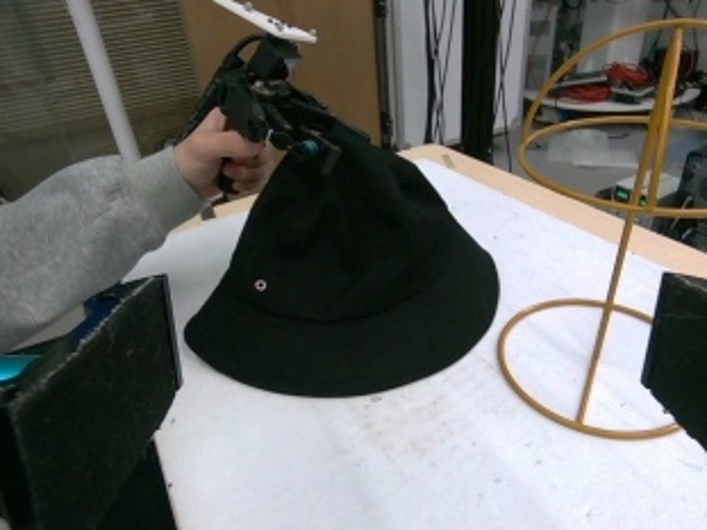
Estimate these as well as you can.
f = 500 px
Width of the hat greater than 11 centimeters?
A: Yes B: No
A

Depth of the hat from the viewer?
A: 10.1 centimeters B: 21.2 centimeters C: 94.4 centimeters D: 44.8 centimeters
D

